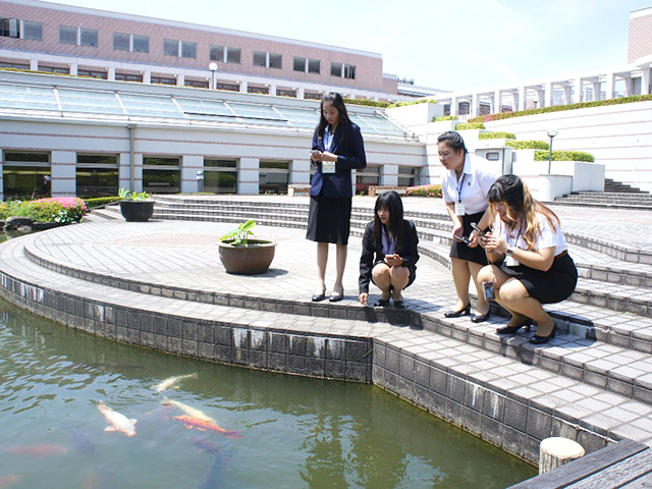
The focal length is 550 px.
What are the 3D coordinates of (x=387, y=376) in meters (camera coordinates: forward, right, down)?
(4.89, 0.55, 1.17)

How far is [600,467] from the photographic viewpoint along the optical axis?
2.69m

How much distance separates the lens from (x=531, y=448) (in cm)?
362

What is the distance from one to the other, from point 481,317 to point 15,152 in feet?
67.4

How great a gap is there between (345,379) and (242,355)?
41.9 inches

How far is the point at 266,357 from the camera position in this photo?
5367 millimetres

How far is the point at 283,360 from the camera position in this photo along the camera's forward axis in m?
5.30

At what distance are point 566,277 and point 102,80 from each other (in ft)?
83.8

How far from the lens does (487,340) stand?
466 centimetres

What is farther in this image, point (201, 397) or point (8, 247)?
point (8, 247)

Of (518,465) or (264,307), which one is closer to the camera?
(518,465)

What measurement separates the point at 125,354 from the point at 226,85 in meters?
43.8

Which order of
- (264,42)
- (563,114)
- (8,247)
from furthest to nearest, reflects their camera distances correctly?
(264,42) → (563,114) → (8,247)

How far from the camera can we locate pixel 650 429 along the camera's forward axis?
3195 millimetres

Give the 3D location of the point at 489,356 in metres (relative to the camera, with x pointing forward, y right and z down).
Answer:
(4.52, 1.34, 0.91)

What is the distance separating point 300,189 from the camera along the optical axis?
954 inches

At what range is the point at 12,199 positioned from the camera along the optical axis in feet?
67.2

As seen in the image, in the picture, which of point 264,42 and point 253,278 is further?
point 264,42

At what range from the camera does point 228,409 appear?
4.52 meters

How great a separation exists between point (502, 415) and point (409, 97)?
6002 cm

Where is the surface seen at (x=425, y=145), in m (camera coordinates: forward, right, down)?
(29.03, 5.22, -5.22)

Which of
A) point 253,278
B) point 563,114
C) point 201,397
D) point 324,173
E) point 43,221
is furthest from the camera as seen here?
point 563,114

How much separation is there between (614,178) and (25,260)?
2256cm
